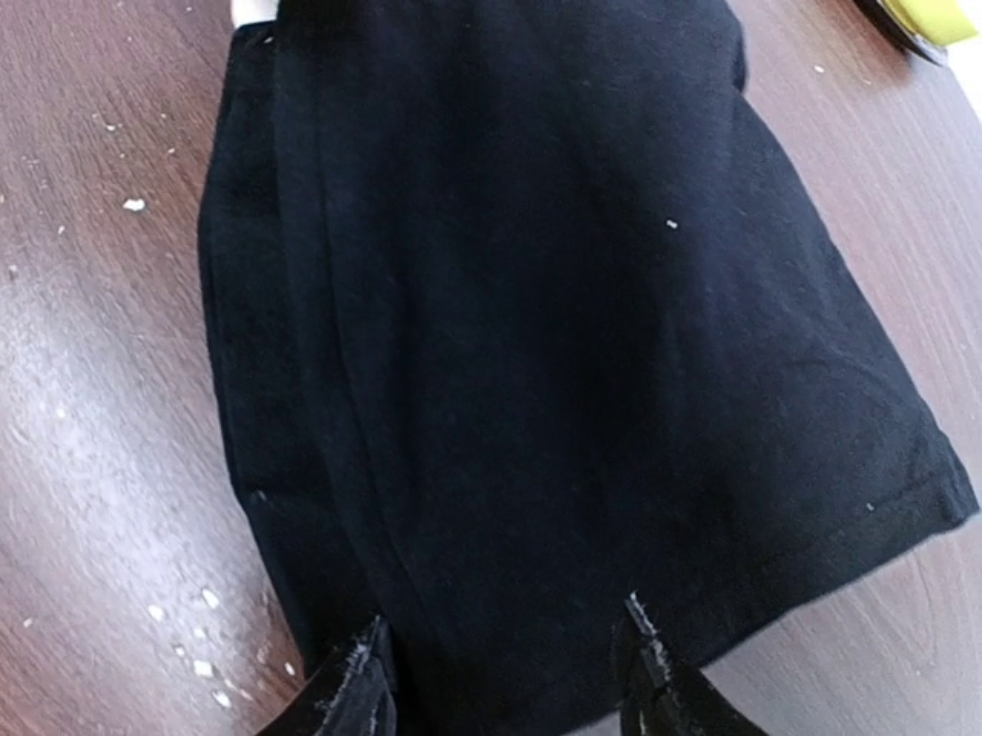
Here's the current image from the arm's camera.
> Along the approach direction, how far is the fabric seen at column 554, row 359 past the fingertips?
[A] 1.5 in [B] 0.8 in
[A]
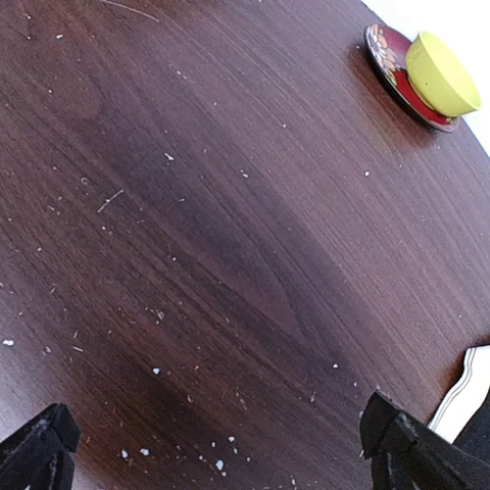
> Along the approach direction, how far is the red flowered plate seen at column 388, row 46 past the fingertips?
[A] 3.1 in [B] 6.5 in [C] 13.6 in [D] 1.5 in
[C]
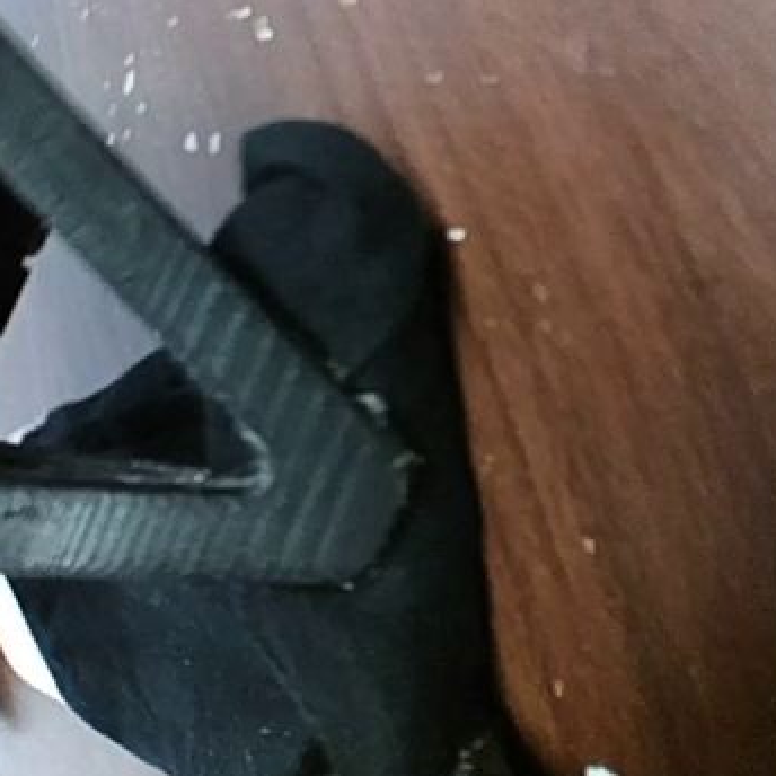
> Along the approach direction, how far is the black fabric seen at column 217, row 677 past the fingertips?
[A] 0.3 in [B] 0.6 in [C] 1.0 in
[C]
